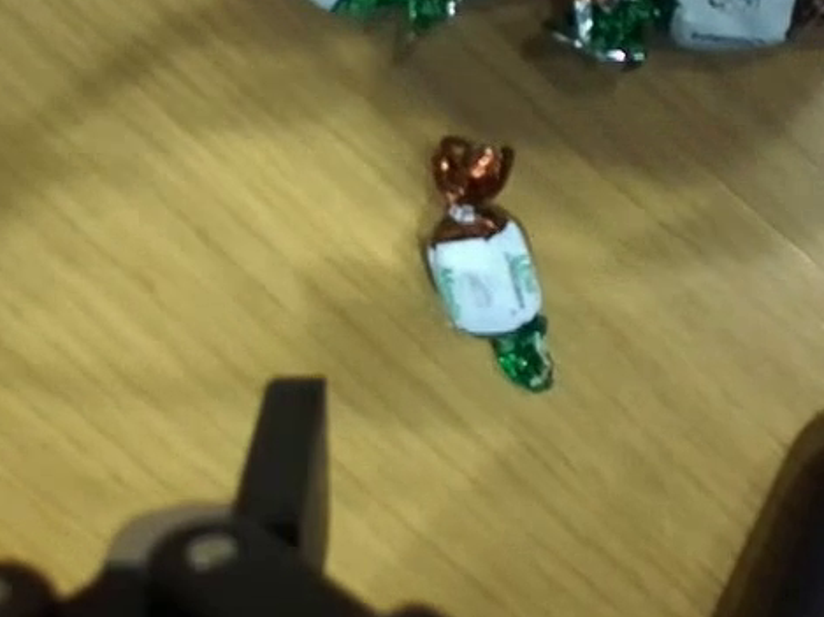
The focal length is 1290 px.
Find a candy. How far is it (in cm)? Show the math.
Location: (478, 246)
Opposite edges: (431, 276), (531, 257)
Size in the image = √((531 − 431)² + (276 − 257)²) = 102 px
Actual size ≈ 2.1 cm
Depth = focal length × actual size / size in the image = 1290 × 2.1 / 102 = 26.6 cm
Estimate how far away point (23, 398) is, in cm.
28.9
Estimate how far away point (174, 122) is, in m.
0.26
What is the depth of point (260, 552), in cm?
11.6
